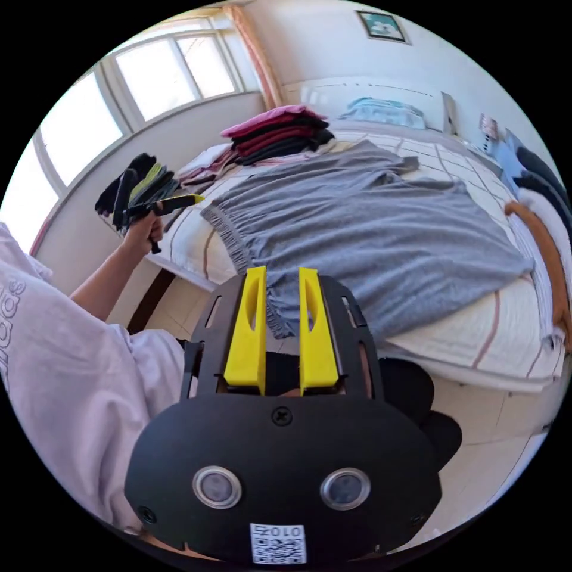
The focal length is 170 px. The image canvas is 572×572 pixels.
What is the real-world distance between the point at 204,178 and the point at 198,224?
0.400m

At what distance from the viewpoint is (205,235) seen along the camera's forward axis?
44.1 cm

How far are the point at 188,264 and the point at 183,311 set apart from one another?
3.548ft

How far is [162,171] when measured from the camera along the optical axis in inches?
26.69

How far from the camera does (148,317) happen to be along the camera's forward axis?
4.585 ft

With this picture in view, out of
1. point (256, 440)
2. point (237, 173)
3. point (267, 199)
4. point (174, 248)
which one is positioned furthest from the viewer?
point (237, 173)

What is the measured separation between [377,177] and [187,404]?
1.662 feet

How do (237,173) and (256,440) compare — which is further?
(237,173)

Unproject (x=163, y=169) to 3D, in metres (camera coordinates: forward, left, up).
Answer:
(0.680, 0.754, 0.744)

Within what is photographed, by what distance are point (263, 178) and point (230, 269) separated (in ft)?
0.964

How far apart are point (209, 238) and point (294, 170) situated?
31.7cm

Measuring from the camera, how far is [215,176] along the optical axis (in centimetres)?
64.5

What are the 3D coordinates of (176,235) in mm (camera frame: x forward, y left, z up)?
(506, 400, 205)

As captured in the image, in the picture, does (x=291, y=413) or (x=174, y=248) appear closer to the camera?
(x=291, y=413)

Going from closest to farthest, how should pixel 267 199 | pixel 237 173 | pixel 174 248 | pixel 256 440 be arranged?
pixel 256 440 → pixel 267 199 → pixel 174 248 → pixel 237 173

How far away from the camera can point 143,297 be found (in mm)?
1312

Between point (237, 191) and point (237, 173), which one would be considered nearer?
point (237, 191)

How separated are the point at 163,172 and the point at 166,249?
0.658 meters

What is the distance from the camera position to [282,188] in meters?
0.395

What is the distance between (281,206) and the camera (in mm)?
351

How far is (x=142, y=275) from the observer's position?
49.49 inches

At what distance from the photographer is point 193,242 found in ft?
1.482

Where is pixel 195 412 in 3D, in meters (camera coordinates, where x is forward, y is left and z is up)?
(0.043, 0.031, -0.041)
